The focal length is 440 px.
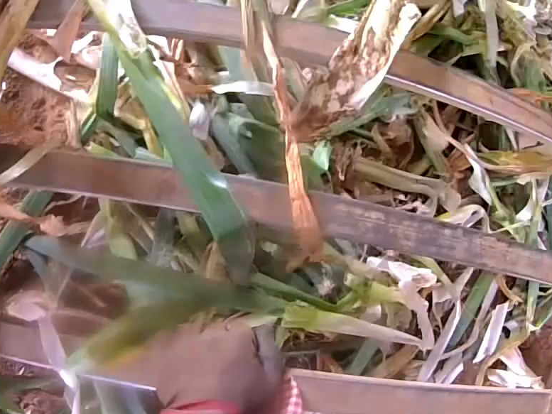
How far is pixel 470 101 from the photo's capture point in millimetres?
447

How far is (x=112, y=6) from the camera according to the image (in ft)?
1.19

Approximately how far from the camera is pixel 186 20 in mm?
388

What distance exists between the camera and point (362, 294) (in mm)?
622

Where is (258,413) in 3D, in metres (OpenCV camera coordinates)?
(-0.012, 0.186, 0.362)

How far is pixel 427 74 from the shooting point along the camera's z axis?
0.43 meters

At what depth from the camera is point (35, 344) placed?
0.35 m

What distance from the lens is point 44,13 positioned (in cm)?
36.2

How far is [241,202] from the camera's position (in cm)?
39.2

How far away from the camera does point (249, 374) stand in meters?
0.35
